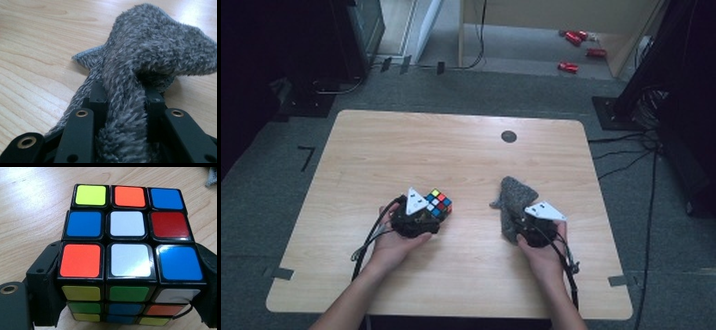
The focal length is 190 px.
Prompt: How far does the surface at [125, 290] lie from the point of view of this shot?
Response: About 2.8 inches.

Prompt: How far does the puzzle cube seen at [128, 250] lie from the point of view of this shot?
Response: About 3.1 inches.

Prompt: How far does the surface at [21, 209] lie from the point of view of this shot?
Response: About 6.6 inches.

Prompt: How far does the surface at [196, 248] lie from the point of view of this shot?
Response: About 3.2 inches.

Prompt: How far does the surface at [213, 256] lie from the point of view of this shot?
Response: About 3.2 inches.

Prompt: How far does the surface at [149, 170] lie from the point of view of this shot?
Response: About 8.2 inches.

